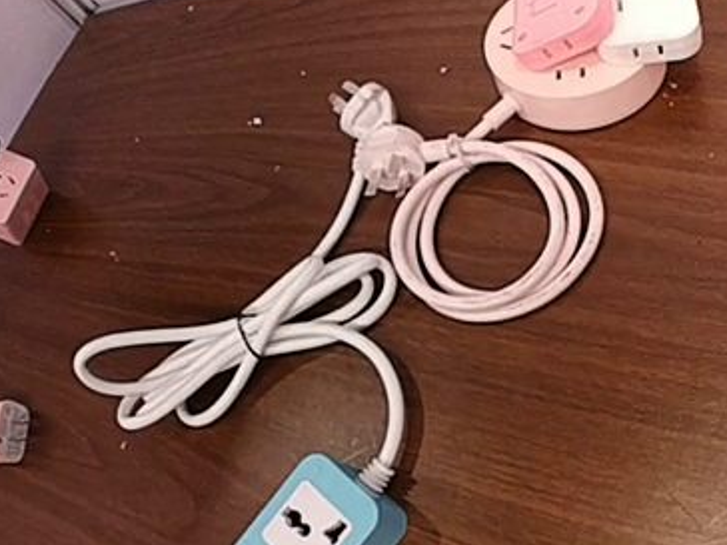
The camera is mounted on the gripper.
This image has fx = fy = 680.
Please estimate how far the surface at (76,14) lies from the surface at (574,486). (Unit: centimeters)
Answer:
76.5 centimeters
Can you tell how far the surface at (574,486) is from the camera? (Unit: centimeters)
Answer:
26.8 centimeters
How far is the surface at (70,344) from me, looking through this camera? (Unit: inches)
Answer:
17.9 inches
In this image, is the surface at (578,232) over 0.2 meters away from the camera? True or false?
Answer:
true
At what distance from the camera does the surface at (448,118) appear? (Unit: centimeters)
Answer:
39.3 centimeters
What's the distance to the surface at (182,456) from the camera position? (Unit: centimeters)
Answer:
36.6 centimeters
